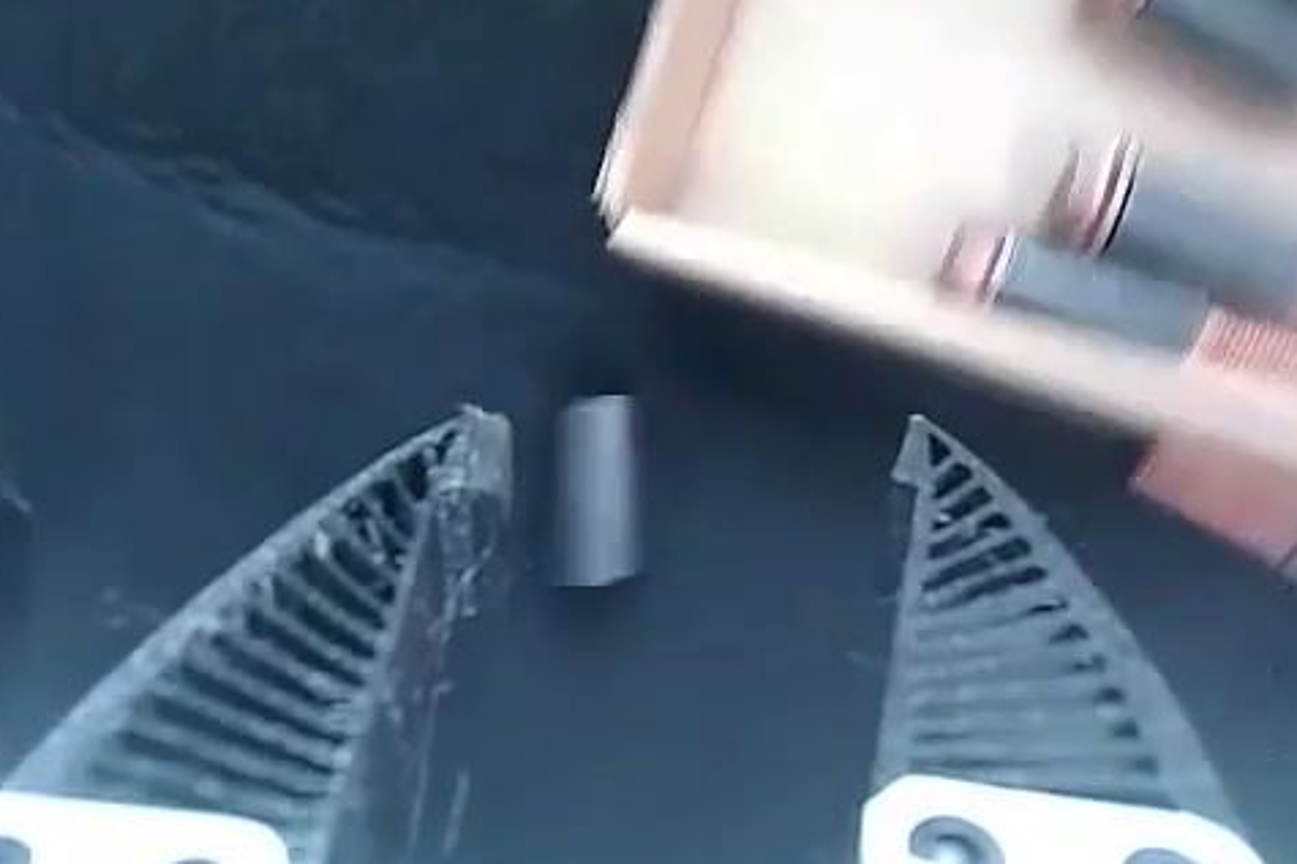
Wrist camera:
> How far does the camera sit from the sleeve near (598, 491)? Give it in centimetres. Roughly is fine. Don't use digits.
Twenty-five centimetres
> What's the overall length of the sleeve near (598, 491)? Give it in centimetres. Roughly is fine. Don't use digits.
Four centimetres
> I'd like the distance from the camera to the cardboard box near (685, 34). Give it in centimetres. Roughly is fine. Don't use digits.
Twenty-four centimetres
